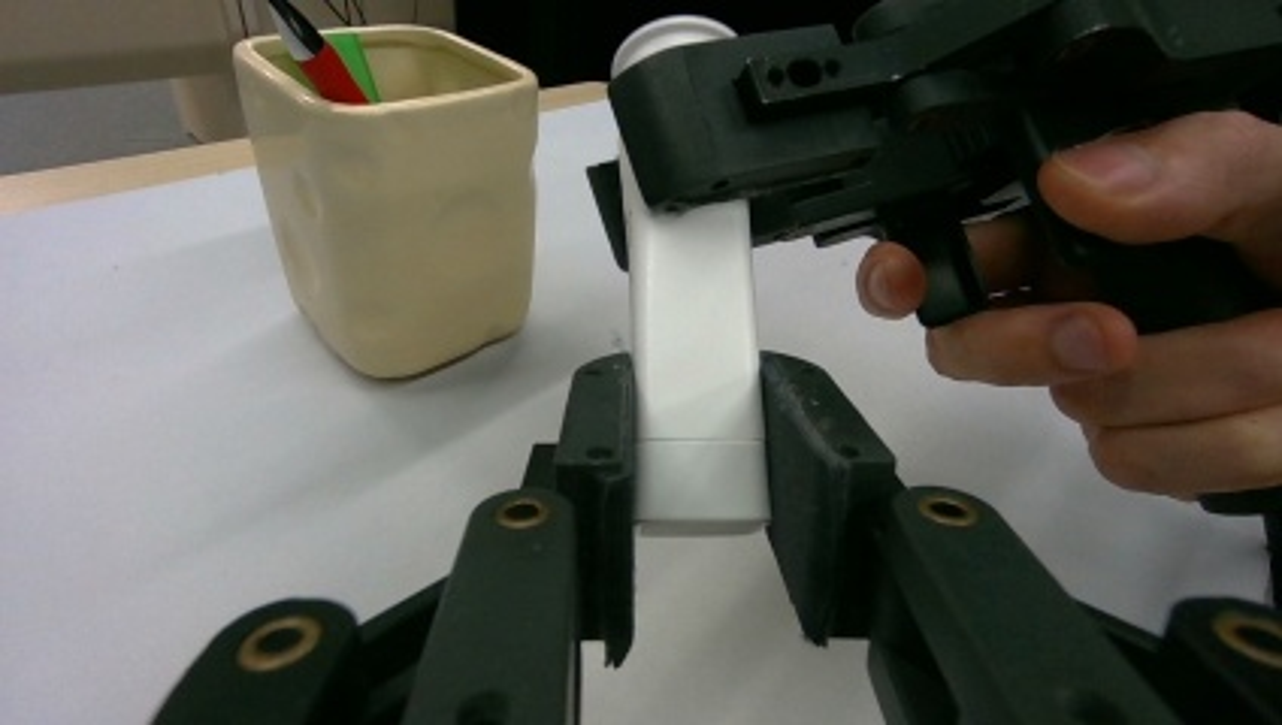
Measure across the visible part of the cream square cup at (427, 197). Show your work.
True size ≈ 9.8 cm
Opposite edges: (272, 212), (534, 188)
Apparent size = √((534 - 272)² + (212 - 188)²) = 263 px
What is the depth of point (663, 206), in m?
0.10
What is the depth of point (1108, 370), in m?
0.13
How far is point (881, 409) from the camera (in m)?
0.30
